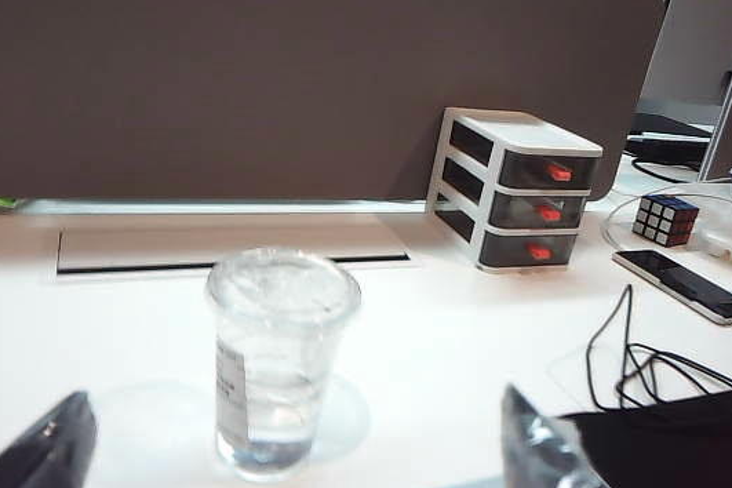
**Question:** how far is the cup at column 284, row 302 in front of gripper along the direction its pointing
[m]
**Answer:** 0.218 m

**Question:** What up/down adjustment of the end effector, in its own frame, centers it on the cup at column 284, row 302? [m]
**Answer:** 0.172 m down

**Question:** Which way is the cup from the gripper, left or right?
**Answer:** Left

